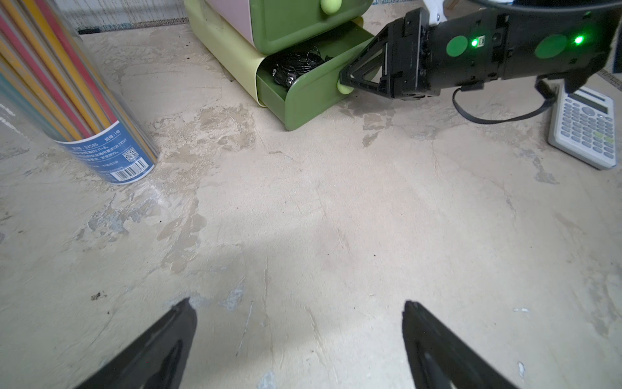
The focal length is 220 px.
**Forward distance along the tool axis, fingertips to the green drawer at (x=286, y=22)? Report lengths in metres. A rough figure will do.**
0.21

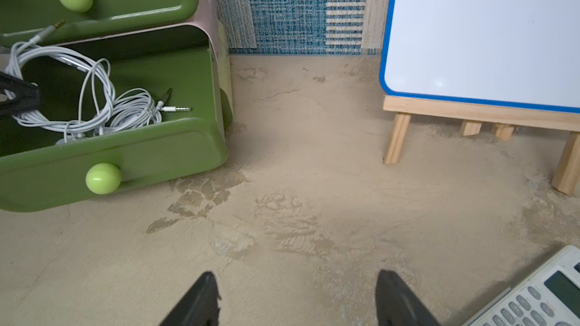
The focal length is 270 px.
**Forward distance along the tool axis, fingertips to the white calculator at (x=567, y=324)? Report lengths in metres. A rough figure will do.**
0.06

